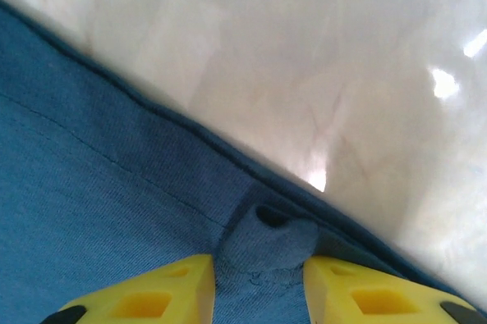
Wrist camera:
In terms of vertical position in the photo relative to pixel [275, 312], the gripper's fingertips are further up.
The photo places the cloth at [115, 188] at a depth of 8.4 centimeters.
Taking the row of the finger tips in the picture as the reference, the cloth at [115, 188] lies above it.
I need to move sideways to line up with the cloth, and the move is 3.8 centimeters left.
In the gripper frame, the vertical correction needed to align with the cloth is 2.6 centimeters up.
